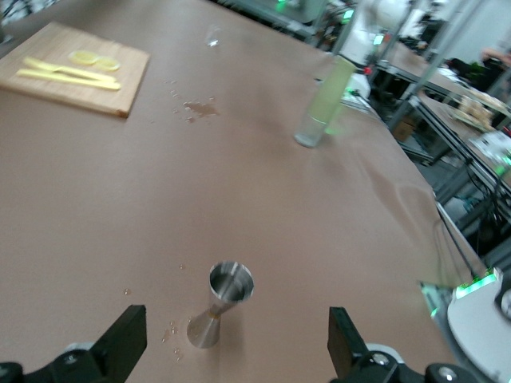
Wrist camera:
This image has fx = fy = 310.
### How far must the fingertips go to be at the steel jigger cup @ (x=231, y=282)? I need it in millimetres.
167 millimetres.

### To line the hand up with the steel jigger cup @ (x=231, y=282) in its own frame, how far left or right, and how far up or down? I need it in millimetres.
Left 18 millimetres, then down 45 millimetres.

